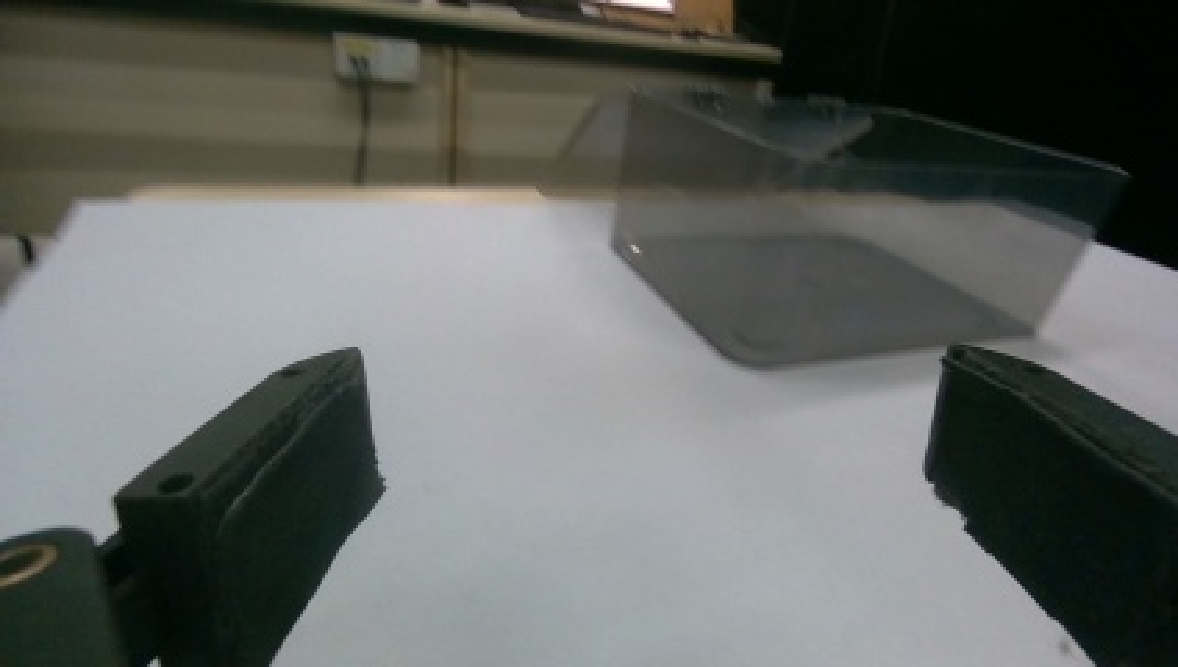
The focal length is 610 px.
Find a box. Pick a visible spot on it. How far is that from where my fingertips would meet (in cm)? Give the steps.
Where the fingertips would meet: pixel (641, 373), depth ≈ 11.4 cm
Box: pixel (834, 243), depth ≈ 25.9 cm
Forward = object depth − fingertip depth = 25.9 − 11.4 = 14.5 cm
Right of the fingertips ≈ 9.6 cm
Down from the fingertips ≈ -4.7 cm
Total distance = √(forward² + right² + down²) = √(14.5² + 9.6² + (-4.7)²) = 18.0 cm
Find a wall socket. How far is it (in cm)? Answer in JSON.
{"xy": [368, 56], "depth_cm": 127.9}
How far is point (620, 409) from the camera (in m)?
0.242
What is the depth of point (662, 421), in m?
0.238
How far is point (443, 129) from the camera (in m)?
1.454
